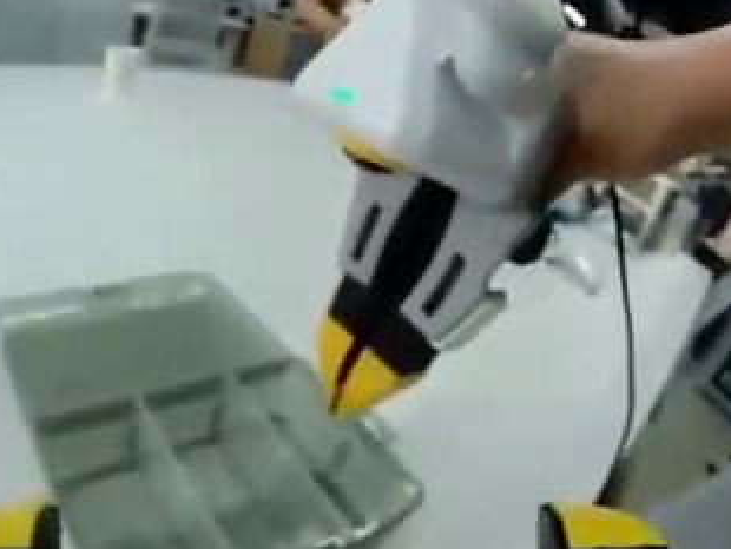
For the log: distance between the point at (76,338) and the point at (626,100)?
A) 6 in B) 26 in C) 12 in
C) 12 in
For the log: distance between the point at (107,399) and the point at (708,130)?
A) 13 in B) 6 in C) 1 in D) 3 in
A) 13 in
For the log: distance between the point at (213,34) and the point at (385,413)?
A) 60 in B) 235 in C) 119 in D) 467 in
C) 119 in
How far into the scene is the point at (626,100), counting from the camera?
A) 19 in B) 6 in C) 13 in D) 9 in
B) 6 in
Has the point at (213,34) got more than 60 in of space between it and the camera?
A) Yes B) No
A) Yes
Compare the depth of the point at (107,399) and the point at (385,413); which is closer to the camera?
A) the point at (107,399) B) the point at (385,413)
A) the point at (107,399)
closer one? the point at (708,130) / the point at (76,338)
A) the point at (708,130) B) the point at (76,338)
A) the point at (708,130)
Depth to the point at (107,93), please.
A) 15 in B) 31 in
B) 31 in
